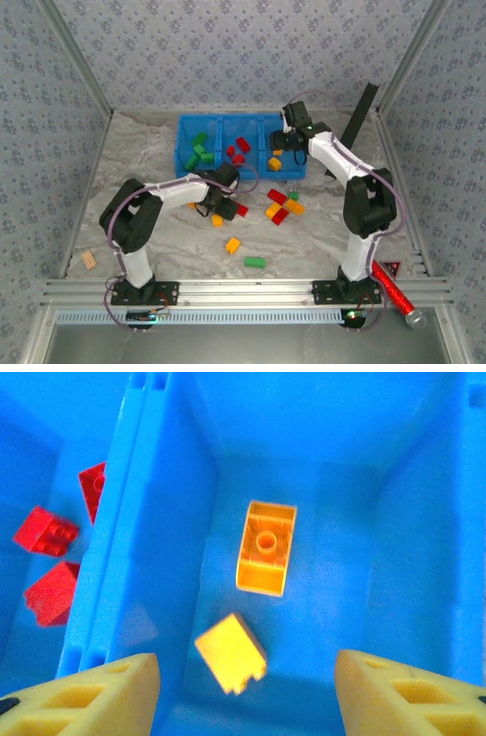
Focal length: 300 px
distance camera the orange lego located at x=264, y=549
A: 36.9 cm
B: 20.2 cm
=> B: 20.2 cm
Along the viewing direction, how far away is the yellow lego located at x=231, y=652?
A: 151.4 cm
B: 75.6 cm
C: 37.8 cm
D: 18.9 cm
=> D: 18.9 cm
Quick check: how far is the orange lego located at x=264, y=549 from the yellow lego located at x=231, y=652?
A: 2.7 cm
B: 7.1 cm
C: 4.4 cm
=> B: 7.1 cm
Depth ordering question: the spot at pixel x=411, y=662 in front of the spot at pixel x=223, y=695 relative to the camera?
A: No
B: Yes
=> B: Yes
Are the camera and the spot at pixel x=54, y=494 separated by more than 46 cm?
A: Yes
B: No
=> B: No
What is the Euclidean distance between the spot at pixel x=468, y=497 and the spot at pixel x=411, y=662?
A: 1.5 cm
B: 7.9 cm
C: 2.6 cm
D: 4.5 cm
=> B: 7.9 cm
Which one is less deep in the scene, the spot at pixel x=428, y=594 or the spot at pixel x=241, y=694?
A: the spot at pixel x=428, y=594
B: the spot at pixel x=241, y=694
=> A: the spot at pixel x=428, y=594
